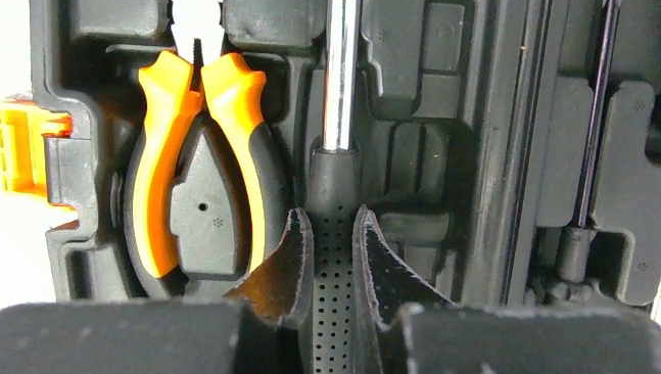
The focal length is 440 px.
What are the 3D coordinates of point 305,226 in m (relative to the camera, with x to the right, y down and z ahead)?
(-0.007, 0.011, 0.124)

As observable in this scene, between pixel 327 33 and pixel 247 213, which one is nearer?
pixel 327 33

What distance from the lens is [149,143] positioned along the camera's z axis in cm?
14.7

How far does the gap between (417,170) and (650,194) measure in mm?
80

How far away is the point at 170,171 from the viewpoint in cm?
15.4

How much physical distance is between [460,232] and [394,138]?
41 mm

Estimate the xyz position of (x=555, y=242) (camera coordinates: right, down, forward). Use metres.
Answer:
(0.081, 0.020, 0.157)

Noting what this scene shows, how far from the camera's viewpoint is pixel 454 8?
0.137m

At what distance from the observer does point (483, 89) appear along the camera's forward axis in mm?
134

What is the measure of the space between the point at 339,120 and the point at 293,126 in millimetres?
29

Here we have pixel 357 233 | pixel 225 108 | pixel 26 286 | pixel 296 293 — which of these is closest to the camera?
pixel 296 293

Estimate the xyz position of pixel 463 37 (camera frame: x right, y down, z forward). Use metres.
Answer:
(0.043, -0.048, 0.139)

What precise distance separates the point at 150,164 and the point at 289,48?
0.060 metres

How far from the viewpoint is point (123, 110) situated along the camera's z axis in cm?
14.4

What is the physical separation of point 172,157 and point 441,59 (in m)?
0.097

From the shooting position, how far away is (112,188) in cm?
14.9

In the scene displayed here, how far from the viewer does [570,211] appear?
0.150 metres

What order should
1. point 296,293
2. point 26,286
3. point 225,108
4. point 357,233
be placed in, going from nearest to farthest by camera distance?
point 296,293 < point 357,233 < point 225,108 < point 26,286

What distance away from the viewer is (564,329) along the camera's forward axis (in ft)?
0.107

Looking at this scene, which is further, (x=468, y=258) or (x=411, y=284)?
(x=468, y=258)

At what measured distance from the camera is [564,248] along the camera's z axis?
15.3cm

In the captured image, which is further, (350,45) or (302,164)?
(302,164)

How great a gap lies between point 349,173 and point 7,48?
14.0cm
